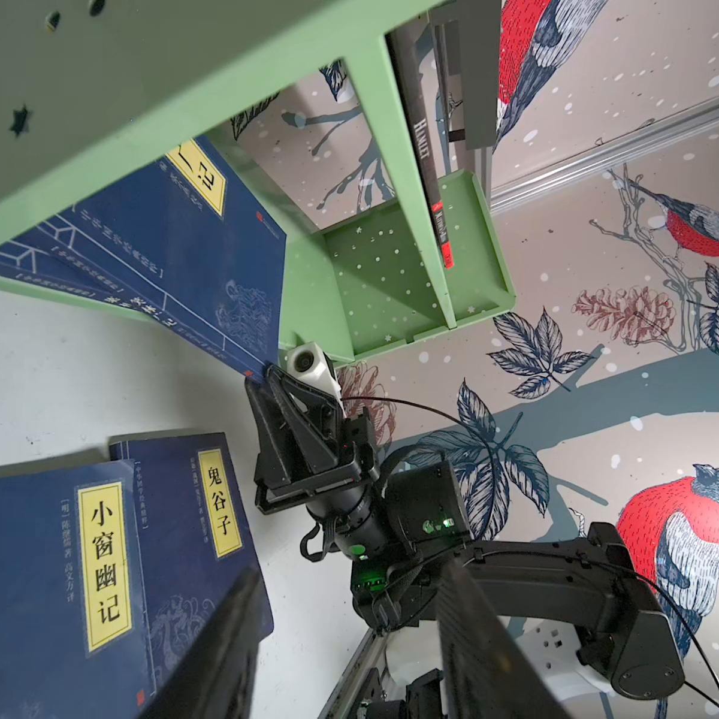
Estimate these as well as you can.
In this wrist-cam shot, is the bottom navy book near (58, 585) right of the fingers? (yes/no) no
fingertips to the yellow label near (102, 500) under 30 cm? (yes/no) yes
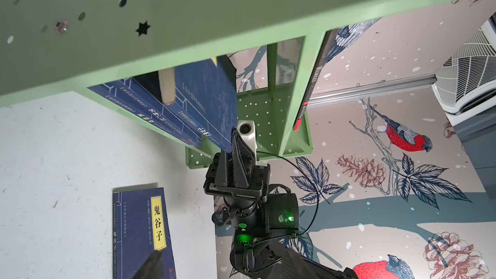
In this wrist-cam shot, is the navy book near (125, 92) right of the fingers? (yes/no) no
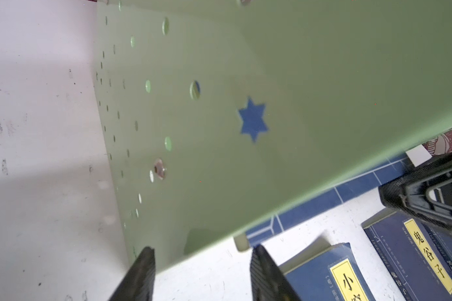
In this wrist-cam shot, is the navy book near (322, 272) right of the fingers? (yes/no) yes
